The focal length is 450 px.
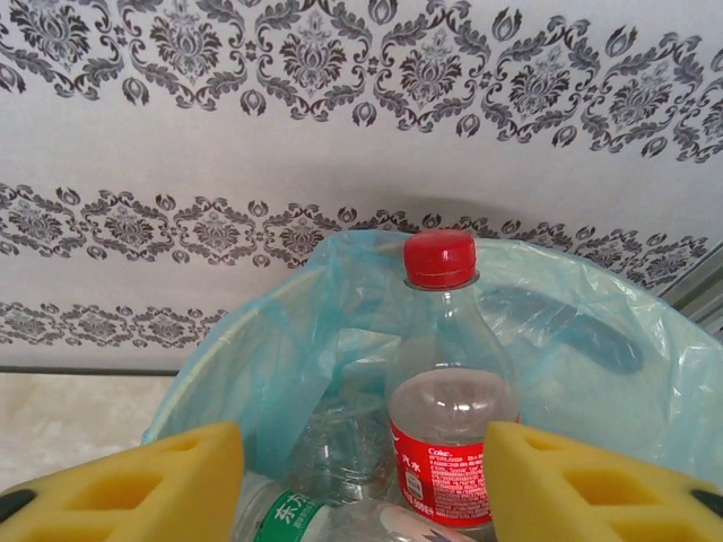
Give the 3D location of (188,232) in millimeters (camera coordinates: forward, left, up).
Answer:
(311, 122, 31)

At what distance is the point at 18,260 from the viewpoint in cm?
32.3

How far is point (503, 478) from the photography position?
0.270 ft

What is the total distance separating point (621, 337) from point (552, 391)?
5.8 centimetres

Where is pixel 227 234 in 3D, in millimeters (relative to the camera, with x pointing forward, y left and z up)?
(315, 95, 29)

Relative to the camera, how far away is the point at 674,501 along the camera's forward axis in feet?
0.199

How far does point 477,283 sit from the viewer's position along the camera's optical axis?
0.739ft

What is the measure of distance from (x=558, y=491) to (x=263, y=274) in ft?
1.020

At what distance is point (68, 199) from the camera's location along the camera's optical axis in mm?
281

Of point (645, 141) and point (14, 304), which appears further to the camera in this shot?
point (14, 304)

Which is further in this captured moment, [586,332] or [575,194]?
[575,194]

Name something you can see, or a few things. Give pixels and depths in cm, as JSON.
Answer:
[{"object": "green-label bottle", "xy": [282, 515], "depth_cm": 18.7}, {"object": "red-label bottle", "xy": [452, 418], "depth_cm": 19.6}]

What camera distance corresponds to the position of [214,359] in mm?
159

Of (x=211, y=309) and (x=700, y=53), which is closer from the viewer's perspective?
(x=700, y=53)

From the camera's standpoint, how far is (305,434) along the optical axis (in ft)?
0.768

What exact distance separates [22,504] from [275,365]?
5.12 inches

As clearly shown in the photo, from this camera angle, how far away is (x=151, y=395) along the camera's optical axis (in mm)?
438

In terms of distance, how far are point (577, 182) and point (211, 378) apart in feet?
0.831
